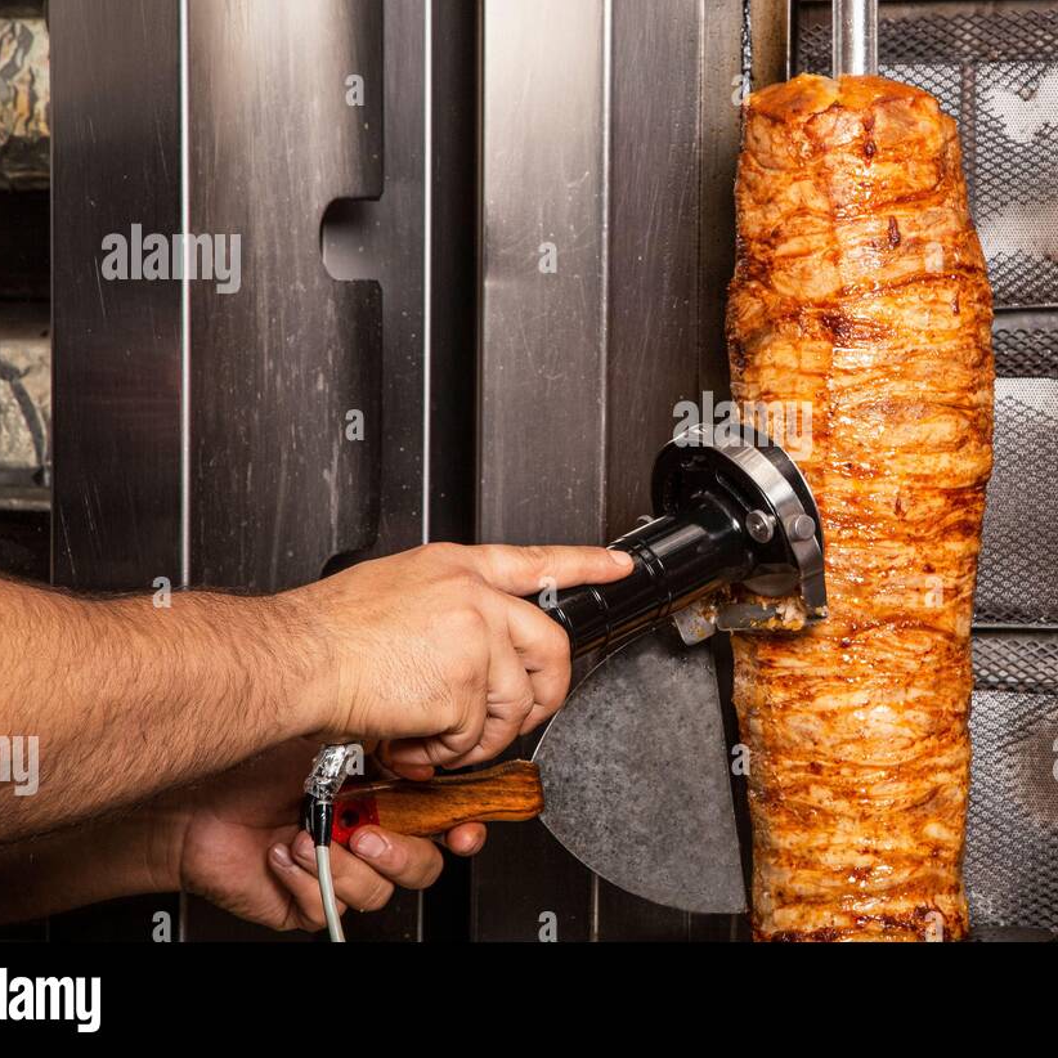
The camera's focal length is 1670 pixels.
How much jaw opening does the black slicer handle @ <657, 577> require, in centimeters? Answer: 4.8 centimeters
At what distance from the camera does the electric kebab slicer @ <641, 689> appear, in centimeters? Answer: 97.3 centimeters
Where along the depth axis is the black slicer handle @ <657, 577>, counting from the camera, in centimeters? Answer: 88.4 centimeters
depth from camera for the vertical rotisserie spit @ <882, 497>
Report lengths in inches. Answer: 36.0 inches
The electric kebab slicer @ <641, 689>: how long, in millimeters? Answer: 364 millimeters
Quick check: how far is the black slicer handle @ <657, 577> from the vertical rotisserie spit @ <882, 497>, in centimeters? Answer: 13.2 centimeters
